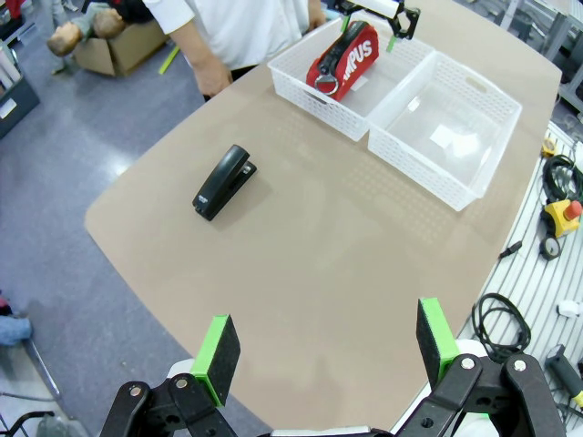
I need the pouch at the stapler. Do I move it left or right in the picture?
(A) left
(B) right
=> A
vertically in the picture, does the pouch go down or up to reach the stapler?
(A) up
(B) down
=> B
